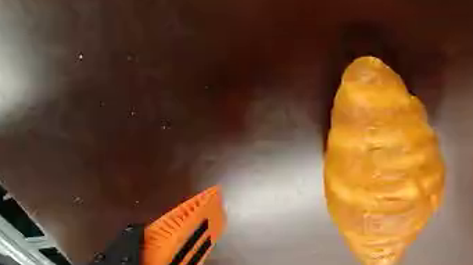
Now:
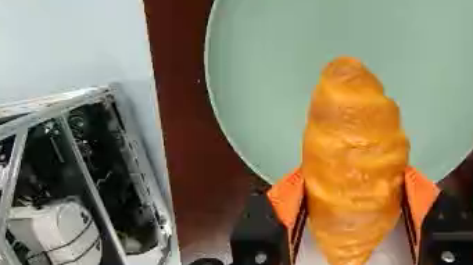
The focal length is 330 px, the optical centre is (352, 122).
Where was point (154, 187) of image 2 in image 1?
hidden
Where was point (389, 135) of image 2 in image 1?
moved
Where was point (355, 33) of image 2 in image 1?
out of view
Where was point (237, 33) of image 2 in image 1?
out of view
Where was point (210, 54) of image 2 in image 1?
out of view
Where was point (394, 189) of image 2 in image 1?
moved
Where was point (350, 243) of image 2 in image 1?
moved
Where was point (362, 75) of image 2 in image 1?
moved
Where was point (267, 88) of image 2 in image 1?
out of view
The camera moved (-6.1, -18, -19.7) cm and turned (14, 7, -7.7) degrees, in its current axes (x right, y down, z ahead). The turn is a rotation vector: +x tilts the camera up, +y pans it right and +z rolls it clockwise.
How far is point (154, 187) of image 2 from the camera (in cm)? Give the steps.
Same point in image 1: hidden, so can't triangulate
Depth ≈ 100.8 cm
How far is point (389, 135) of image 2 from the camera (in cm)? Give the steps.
Same point in image 1: it moved, so can't triangulate
Depth ≈ 15.9 cm
